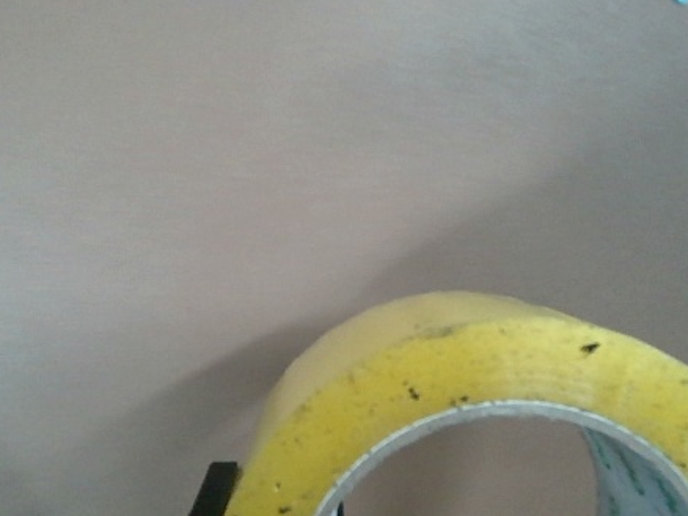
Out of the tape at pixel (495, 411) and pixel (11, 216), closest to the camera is the tape at pixel (495, 411).
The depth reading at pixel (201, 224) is 22.5 cm.
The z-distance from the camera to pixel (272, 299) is 23.1 cm.
